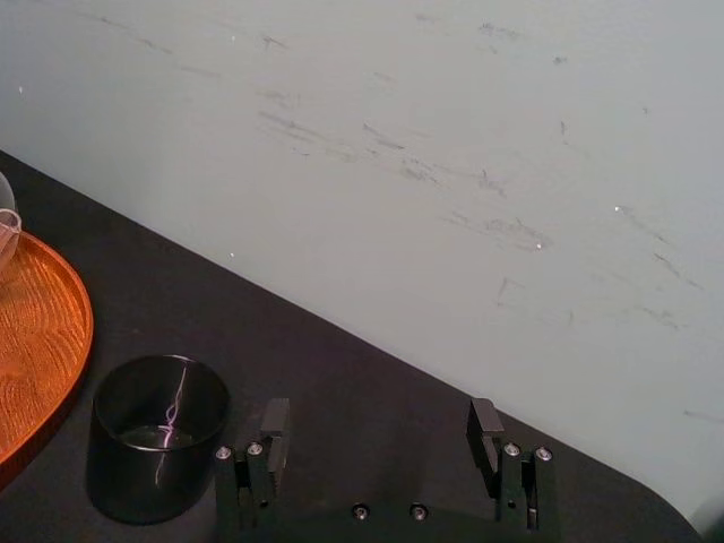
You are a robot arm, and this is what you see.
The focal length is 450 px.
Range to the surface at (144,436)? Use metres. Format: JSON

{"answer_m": 0.263}

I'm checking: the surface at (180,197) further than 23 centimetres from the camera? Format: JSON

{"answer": true}

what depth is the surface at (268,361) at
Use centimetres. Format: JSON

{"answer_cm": 35.9}

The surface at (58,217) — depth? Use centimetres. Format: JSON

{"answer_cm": 43.1}

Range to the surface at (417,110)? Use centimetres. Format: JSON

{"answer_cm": 36.0}

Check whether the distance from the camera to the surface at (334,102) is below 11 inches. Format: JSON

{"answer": false}

